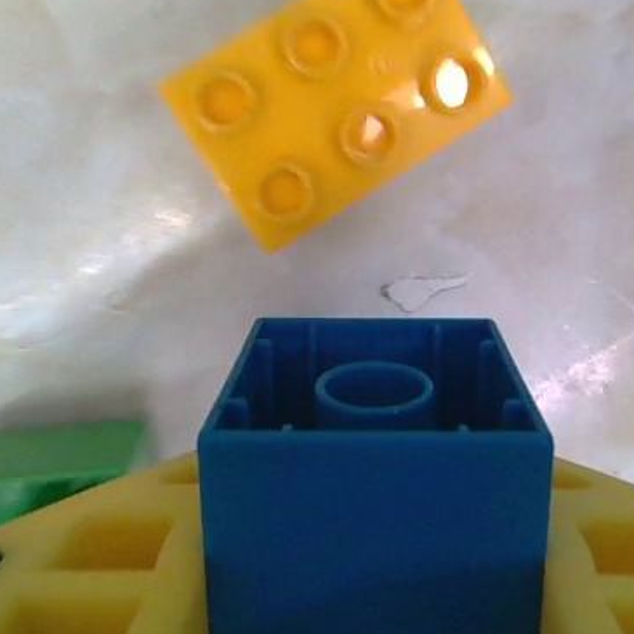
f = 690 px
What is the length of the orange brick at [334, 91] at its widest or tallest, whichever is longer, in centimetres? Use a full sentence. The overall length of the orange brick at [334, 91] works out to 4.7 cm.
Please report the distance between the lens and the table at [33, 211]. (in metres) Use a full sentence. In this image, the depth of the table at [33, 211] is roughly 0.121 m.
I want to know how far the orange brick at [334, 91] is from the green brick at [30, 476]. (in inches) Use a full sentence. The green brick at [30, 476] lies at a distance from the orange brick at [334, 91] of about 3.0 in.
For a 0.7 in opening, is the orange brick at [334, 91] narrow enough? No.
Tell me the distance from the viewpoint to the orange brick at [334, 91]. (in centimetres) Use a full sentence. In this image, the depth of the orange brick at [334, 91] is roughly 10.7 cm.
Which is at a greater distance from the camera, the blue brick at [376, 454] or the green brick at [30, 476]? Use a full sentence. From the camera's viewpoint, the farther of the blue brick at [376, 454] and the green brick at [30, 476] is the green brick.
